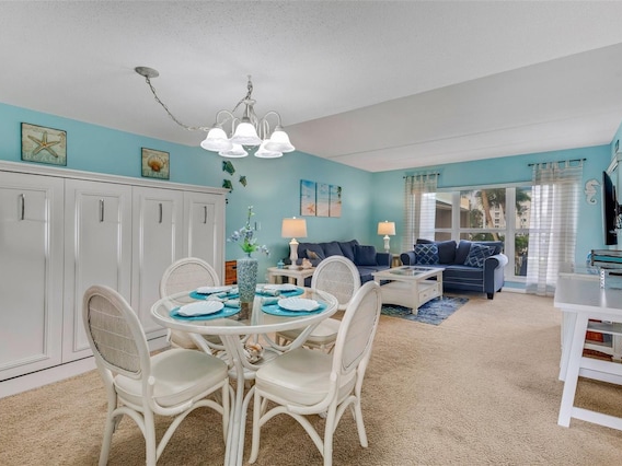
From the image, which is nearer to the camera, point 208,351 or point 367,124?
point 208,351

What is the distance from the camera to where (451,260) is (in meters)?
5.98

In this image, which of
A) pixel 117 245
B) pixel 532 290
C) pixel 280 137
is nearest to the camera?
pixel 280 137

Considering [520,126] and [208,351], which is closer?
[208,351]

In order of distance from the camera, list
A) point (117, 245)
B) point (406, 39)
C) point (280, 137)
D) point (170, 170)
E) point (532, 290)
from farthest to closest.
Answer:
1. point (532, 290)
2. point (170, 170)
3. point (117, 245)
4. point (280, 137)
5. point (406, 39)

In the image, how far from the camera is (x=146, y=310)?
9.43 feet

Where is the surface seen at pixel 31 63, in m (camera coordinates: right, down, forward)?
(-1.71, -1.03, 1.88)

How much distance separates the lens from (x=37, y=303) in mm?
2267

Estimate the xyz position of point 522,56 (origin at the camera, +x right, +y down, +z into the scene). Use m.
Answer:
(1.17, -0.98, 1.78)

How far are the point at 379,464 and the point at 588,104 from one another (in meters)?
3.88

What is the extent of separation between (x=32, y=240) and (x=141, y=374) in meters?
1.74

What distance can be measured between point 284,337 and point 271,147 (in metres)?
1.33

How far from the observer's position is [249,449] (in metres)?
1.63

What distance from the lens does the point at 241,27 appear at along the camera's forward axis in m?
1.54

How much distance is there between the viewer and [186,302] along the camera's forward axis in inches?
75.7

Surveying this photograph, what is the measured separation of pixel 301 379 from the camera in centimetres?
147

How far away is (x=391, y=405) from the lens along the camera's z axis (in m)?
2.05

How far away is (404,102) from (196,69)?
6.75 ft

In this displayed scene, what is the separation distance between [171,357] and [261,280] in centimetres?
298

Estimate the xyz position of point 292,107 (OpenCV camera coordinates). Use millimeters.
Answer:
(-148, -1013, 2548)

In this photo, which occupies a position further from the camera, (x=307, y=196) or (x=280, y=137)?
(x=307, y=196)

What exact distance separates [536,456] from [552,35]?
6.89ft

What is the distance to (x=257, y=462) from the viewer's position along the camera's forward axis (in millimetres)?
1534
